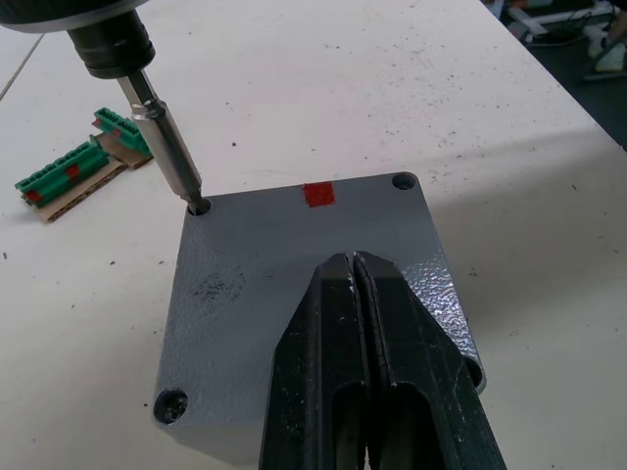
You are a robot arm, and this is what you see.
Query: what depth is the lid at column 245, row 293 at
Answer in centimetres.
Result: around 10.6 centimeters
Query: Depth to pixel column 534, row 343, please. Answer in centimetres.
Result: around 14.5 centimeters
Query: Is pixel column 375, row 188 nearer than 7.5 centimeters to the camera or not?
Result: no
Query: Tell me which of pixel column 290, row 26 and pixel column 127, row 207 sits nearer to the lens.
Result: pixel column 127, row 207
